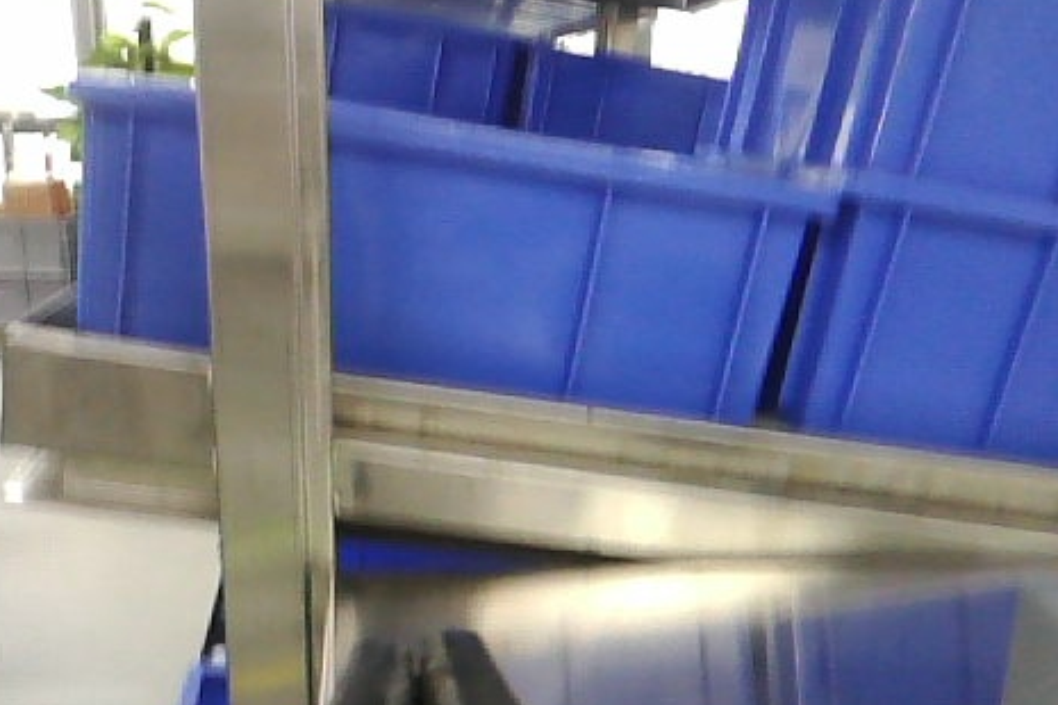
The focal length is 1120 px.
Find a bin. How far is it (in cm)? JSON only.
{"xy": [995, 326], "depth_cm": 72.6}
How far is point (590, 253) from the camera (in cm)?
70.4
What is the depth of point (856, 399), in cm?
73.8
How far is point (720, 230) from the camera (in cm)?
70.1
